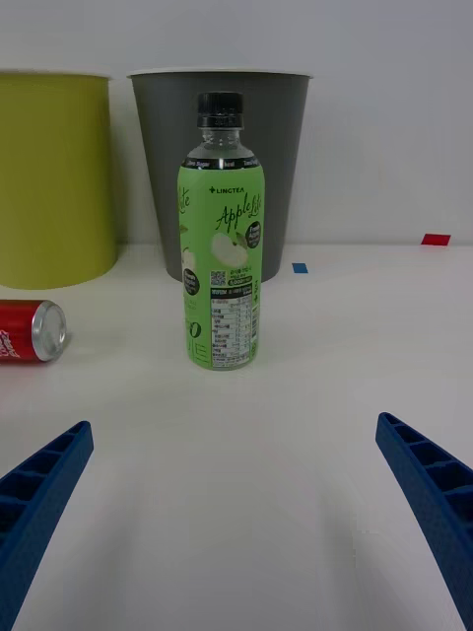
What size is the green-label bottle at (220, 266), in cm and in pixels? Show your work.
True span ~ 20.7 cm
Edge pixels: (220, 92), (220, 369)
Span in pixels = 369 - 92 = 277 px
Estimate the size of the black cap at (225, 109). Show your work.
True span ~ 2.9 cm
Edge pixels: (198, 109), (241, 109)
Span in pixels = 241 - 198 = 43 px
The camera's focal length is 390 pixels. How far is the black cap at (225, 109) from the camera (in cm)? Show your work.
Depth = focal length * true span / span in pixels = 390 * 2.9 / 43 = 26.3 cm
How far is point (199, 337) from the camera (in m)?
0.322
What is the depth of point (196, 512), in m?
0.219
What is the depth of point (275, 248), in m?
0.500
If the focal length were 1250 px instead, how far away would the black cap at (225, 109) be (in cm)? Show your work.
Depth = focal length * true span / span in pixels = 1250 * 2.9 / 43 = 84.3 cm
